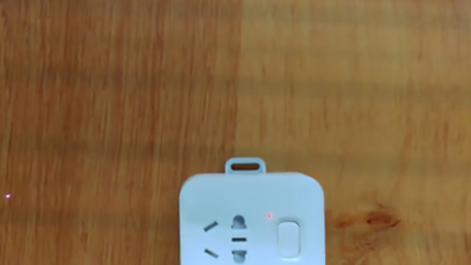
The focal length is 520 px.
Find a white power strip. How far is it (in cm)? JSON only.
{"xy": [251, 211], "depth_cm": 26.3}
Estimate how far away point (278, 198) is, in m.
0.263
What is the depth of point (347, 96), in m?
0.288
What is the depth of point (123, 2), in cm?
29.0
